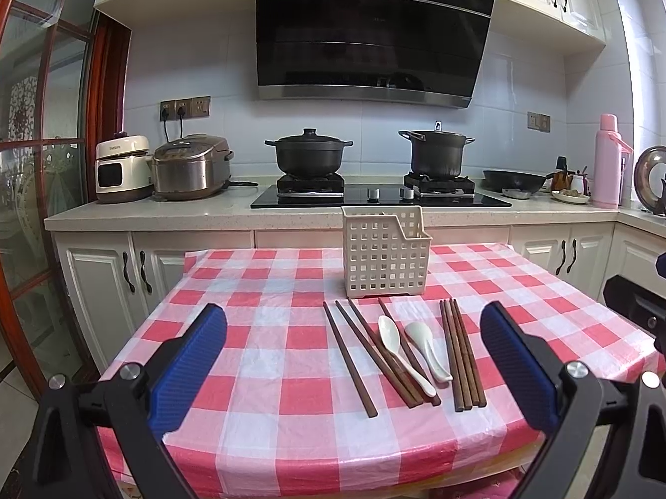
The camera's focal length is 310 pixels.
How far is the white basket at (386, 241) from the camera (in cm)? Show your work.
Actual size ≈ 14.5 cm
Opposite edges: (343, 252), (429, 250)
Apparent size = √((429 − 343)² + (252 − 250)²) = 86 px
Depth = focal length × actual size ÷ apparent size = 310 × 14.5 ÷ 86 = 52.3 cm
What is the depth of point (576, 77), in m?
1.269
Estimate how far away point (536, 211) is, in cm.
84.1
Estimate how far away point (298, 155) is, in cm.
94.2
